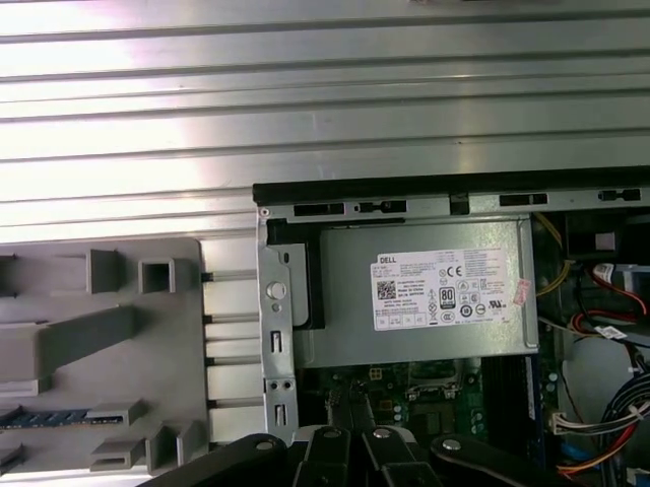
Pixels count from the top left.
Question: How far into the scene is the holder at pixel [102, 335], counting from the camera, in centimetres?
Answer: 31.7

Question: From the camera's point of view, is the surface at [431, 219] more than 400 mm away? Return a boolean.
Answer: false

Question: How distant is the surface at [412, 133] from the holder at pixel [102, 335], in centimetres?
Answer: 32.7

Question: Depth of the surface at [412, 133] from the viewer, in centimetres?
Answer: 38.9

